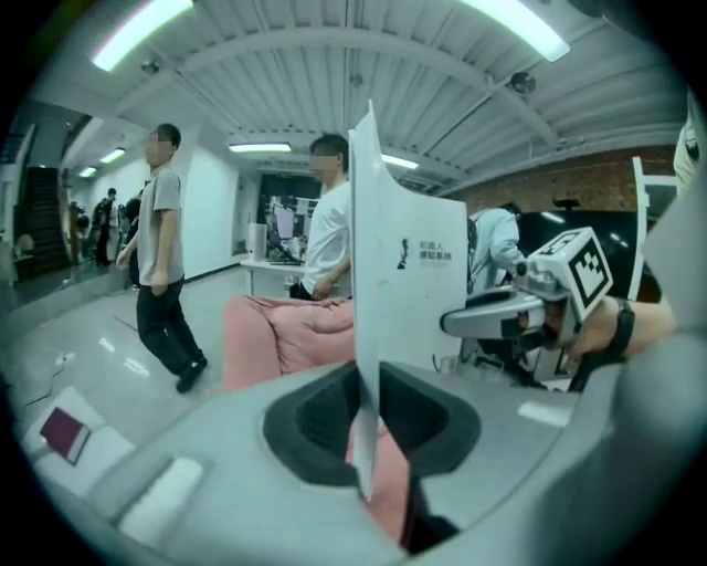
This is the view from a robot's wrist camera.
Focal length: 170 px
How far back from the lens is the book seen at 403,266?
0.15 m

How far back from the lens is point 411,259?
0.15 m

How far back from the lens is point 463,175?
2.81 m

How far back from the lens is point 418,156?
2.67 m

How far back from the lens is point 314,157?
0.73 m

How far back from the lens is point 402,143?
2.41 m

